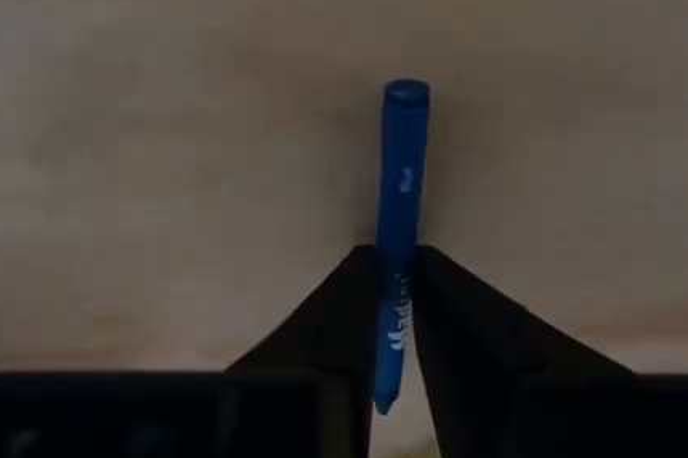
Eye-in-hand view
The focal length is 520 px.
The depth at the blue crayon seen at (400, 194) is 9.5 cm.
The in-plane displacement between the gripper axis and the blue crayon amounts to 0.1 cm to the left and 2.1 cm up.
